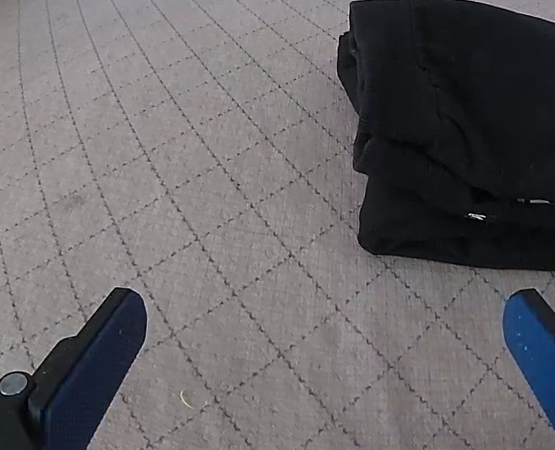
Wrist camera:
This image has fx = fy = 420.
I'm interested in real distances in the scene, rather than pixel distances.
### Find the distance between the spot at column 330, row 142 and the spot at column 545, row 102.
4.9 in

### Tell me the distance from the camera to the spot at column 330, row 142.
9.3 in

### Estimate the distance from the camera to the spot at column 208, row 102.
10.1 in

